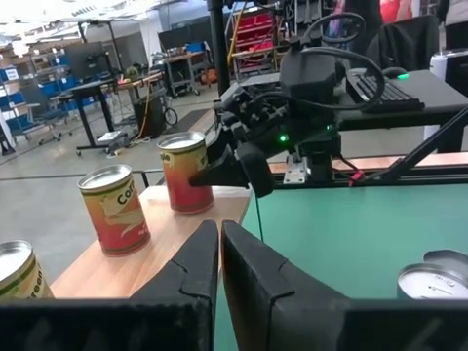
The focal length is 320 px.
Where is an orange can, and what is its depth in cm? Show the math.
Pixel: (181, 145)
Opposite edges: (180, 132), (191, 213)
Size in pixels = sqrt((191 - 180)^2 + (213 - 132)^2) = 82 px
True size: about 11.7 cm
Depth = focal length * true size / size in pixels = 320 * 11.7 / 82 = 45.7 cm
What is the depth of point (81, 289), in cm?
35.2
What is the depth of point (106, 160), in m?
4.10
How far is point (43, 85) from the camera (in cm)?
536.4
